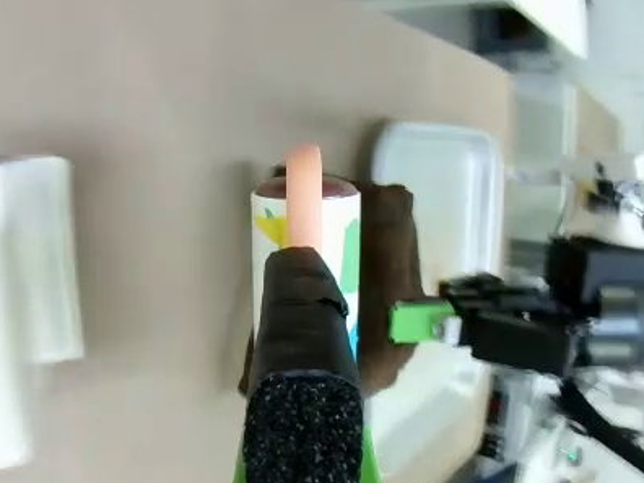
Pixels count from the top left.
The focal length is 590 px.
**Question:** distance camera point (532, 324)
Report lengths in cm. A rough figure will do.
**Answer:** Somewhere near 31 centimeters.

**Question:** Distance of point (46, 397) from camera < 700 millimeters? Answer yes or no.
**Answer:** yes

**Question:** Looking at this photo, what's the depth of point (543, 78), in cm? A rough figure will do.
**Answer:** About 327 centimeters from the camera.

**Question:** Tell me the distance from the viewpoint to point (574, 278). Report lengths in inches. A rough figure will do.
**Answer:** It's roughly 13 inches from the lens.

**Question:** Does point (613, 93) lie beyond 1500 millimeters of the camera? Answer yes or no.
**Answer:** yes

